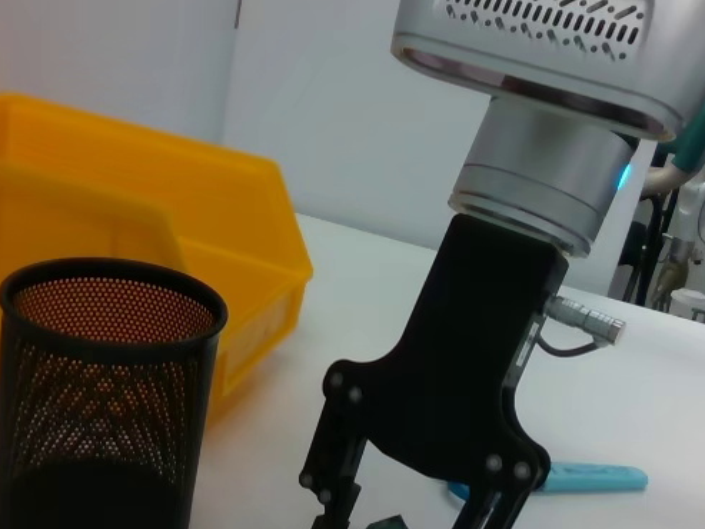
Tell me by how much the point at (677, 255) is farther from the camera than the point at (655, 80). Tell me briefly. About 206.1 centimetres further away.
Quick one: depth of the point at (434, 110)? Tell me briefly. Estimated at 81.3 centimetres.
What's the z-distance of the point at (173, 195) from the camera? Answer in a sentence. It's 52.3 centimetres away.
